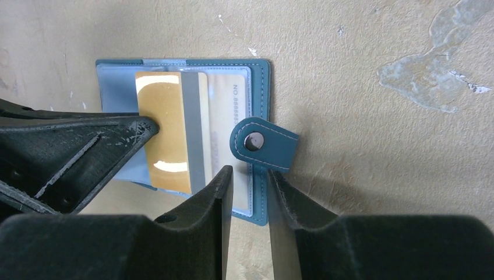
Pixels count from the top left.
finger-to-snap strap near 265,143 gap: 0.033 meters
